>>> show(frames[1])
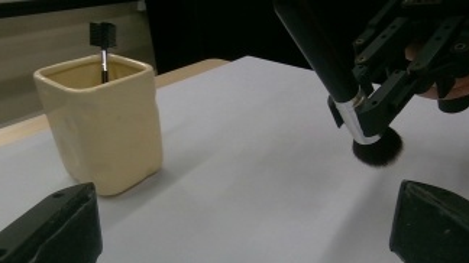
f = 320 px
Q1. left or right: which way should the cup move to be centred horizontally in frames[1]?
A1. right

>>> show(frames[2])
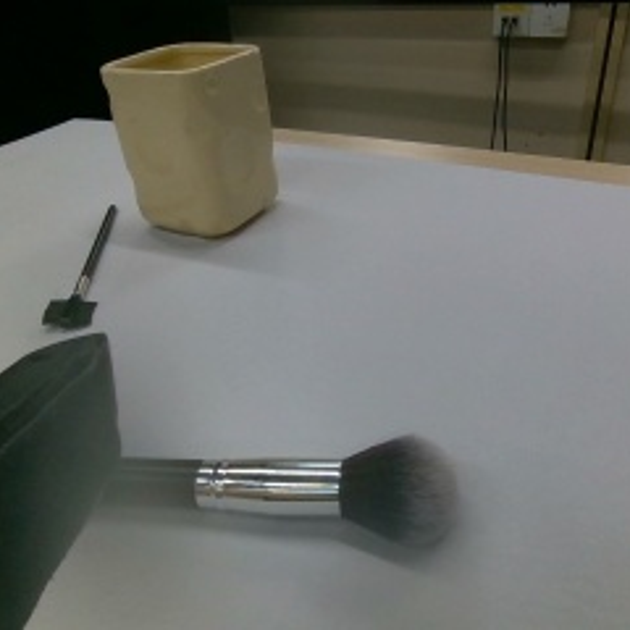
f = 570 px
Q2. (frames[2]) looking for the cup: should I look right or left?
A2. left

